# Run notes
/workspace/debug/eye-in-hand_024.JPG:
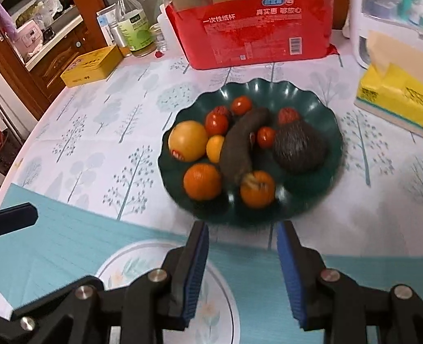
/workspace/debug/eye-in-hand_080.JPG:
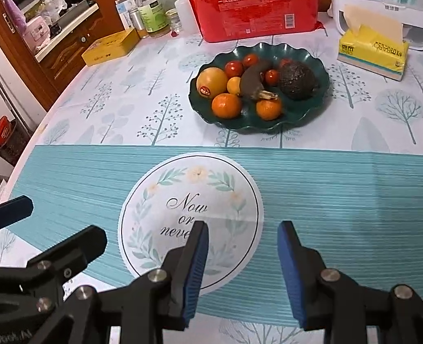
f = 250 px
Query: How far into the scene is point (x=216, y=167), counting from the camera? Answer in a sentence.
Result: The depth of point (x=216, y=167) is 34.6 cm.
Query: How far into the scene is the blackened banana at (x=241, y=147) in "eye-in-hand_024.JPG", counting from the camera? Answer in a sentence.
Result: The z-distance from the camera to the blackened banana at (x=241, y=147) in "eye-in-hand_024.JPG" is 27.6 cm.
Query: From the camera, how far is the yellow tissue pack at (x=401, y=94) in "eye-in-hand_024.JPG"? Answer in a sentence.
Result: The depth of the yellow tissue pack at (x=401, y=94) in "eye-in-hand_024.JPG" is 25.1 cm.
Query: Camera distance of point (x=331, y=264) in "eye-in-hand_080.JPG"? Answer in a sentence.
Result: Point (x=331, y=264) in "eye-in-hand_080.JPG" appears at a camera distance of 23.5 cm.
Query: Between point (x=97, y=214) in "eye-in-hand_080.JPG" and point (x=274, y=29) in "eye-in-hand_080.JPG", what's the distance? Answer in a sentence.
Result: A string stretched from point (x=97, y=214) in "eye-in-hand_080.JPG" to point (x=274, y=29) in "eye-in-hand_080.JPG" would measure 52.7 cm.
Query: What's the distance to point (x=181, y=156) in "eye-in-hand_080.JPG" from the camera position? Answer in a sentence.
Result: From where the picture was taken, point (x=181, y=156) in "eye-in-hand_080.JPG" is about 37.5 cm away.
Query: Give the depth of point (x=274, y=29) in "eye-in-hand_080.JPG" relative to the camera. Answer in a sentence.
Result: By my estimate, point (x=274, y=29) in "eye-in-hand_080.JPG" is 49.9 cm from the camera.
